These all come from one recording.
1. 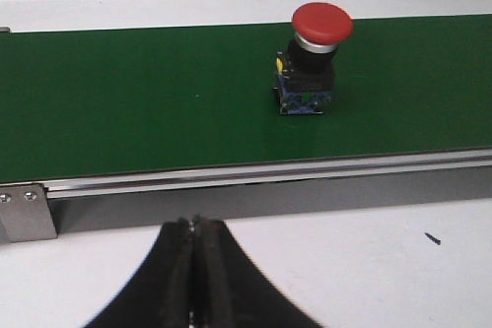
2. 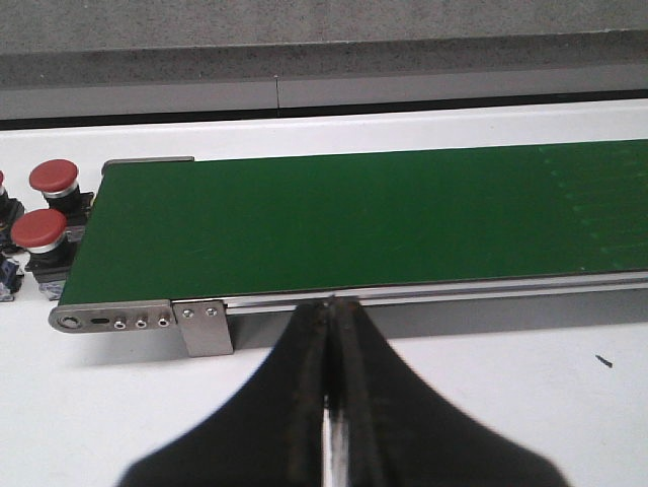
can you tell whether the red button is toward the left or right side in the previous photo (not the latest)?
right
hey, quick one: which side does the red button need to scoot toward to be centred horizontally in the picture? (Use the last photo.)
right
